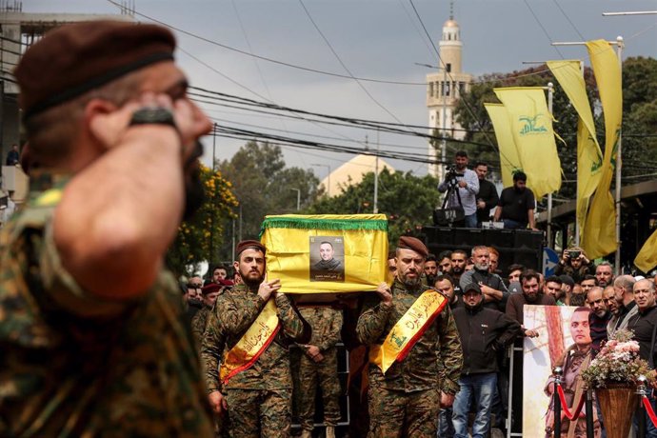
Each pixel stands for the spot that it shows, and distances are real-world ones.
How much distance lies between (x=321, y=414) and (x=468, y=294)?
7.16ft

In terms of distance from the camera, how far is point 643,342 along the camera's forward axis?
1365 centimetres

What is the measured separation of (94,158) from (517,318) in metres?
13.9

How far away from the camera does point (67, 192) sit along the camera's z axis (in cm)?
169

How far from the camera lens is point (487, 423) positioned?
14.8 m

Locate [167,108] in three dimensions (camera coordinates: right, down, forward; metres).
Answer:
(-0.23, -0.16, 1.85)

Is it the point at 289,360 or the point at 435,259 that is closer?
the point at 289,360

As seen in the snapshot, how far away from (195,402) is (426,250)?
10.4 metres

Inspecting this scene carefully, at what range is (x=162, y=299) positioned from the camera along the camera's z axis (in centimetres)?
192

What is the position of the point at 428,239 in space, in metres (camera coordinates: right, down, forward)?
(1.57, 0.32, 20.33)

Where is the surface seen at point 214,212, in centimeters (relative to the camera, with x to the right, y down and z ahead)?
(-435, -24, 4975)

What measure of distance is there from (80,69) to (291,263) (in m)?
9.89

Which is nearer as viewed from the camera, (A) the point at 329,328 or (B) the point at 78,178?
(B) the point at 78,178

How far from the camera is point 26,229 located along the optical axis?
181 centimetres

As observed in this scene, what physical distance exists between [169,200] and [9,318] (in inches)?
12.5

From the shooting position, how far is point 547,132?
31.4 meters

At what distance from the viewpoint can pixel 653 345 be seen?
13.6m

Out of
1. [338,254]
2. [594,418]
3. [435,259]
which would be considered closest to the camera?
[338,254]

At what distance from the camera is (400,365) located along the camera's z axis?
11836mm

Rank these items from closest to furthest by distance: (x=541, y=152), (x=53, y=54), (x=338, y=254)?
(x=53, y=54)
(x=338, y=254)
(x=541, y=152)

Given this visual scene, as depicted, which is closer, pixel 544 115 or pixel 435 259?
pixel 435 259

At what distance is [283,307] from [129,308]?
33.3 feet

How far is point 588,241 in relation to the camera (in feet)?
91.9
